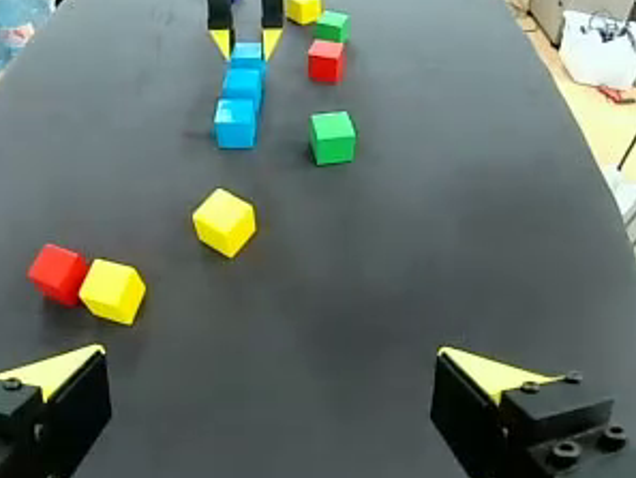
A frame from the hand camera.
If this photo were flipped vertically, which side of the yellow cube at (228, 223) would the red cube at (56, 271) appear on, right or left? Format: JSON
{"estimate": "left"}
If the camera pans left, does the red cube at (56, 271) leave the frame later or earlier than whatever is at the centre right now? Format: JSON
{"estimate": "later"}
Which word wrongly describes where the yellow cube at (228, 223) is relative to the green cube at (330, 127), right or left? Format: JSON
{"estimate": "right"}
